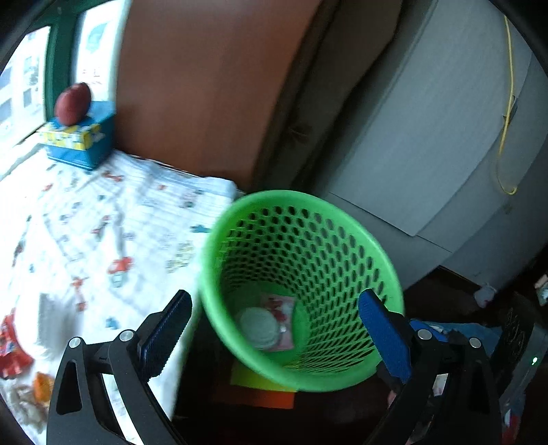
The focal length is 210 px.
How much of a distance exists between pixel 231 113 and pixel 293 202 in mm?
161

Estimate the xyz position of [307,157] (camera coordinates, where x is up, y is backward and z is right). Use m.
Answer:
(0.238, -0.633, 0.108)

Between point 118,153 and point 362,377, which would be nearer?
point 362,377

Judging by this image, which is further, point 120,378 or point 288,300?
point 288,300

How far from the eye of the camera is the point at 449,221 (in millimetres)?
563

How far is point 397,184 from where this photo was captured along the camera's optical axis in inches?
20.07

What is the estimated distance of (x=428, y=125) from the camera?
1.197 ft

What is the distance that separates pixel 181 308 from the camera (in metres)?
0.094

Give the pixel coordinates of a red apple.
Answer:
(73,102)

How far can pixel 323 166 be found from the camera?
61.0cm

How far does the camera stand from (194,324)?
0.668 feet

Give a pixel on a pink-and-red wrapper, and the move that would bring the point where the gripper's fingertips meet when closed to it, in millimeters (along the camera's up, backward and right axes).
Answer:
[279,304], offset (-119, -305, 13)

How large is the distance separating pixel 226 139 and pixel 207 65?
12.1 centimetres

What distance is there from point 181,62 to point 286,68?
0.492ft

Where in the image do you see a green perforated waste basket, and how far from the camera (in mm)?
(387,274), 281 mm

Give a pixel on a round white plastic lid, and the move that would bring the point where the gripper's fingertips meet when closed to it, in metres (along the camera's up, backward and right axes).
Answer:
(259, 326), offset (-0.142, -0.239, -0.027)

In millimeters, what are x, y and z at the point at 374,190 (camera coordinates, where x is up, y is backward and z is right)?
(120, -545, 289)

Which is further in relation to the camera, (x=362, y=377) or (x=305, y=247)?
(x=305, y=247)

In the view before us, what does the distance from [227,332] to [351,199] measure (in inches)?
21.04

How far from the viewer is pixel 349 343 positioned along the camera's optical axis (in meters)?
0.273

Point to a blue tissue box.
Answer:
(80, 140)

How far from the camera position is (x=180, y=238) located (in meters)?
0.257
